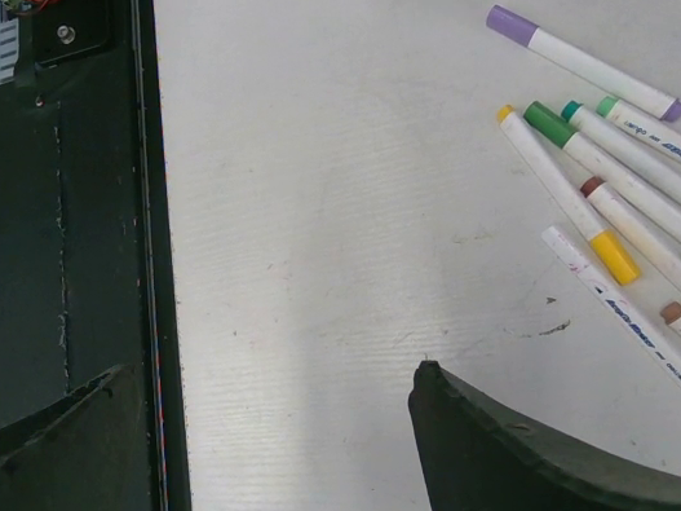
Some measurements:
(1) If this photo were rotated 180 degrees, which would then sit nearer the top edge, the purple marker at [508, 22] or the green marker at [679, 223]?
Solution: the green marker
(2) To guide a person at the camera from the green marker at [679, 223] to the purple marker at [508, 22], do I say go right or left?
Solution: left
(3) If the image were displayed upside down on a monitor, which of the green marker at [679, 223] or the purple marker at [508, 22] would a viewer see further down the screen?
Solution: the purple marker
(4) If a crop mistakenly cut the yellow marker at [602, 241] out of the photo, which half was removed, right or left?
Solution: right
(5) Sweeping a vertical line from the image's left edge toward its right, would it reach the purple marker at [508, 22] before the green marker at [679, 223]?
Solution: yes
